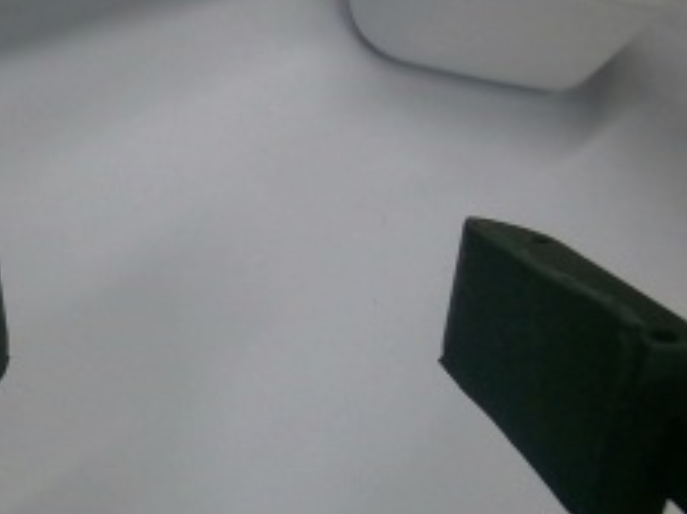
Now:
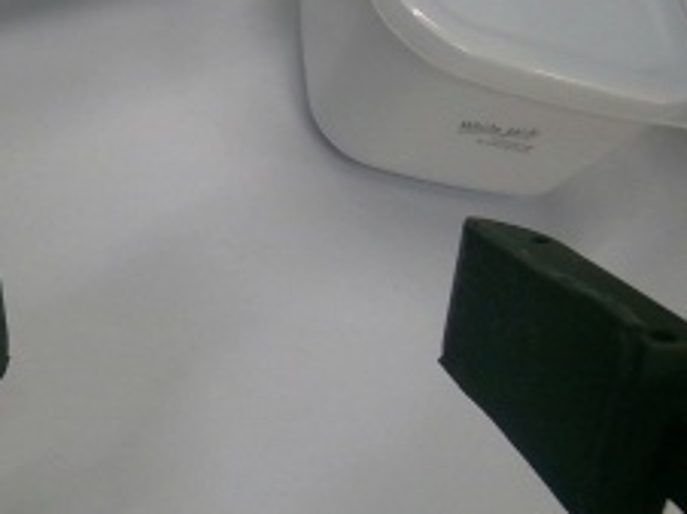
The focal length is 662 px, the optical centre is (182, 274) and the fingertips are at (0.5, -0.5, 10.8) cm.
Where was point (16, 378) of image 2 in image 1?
[19, 383]
